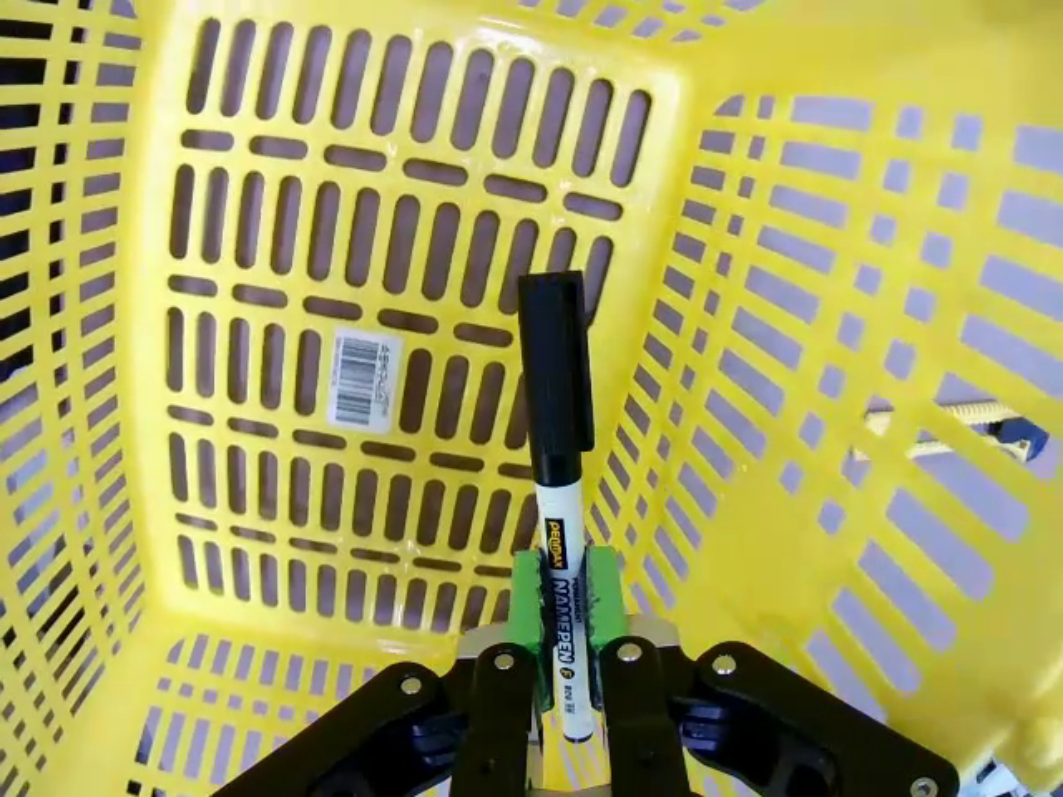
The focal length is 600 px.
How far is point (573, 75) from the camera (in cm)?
17.7
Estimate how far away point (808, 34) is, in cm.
10.9
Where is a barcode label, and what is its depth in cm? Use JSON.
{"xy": [367, 376], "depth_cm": 21.6}
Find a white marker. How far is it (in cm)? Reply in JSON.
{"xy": [557, 450], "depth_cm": 13.5}
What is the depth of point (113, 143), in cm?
15.5
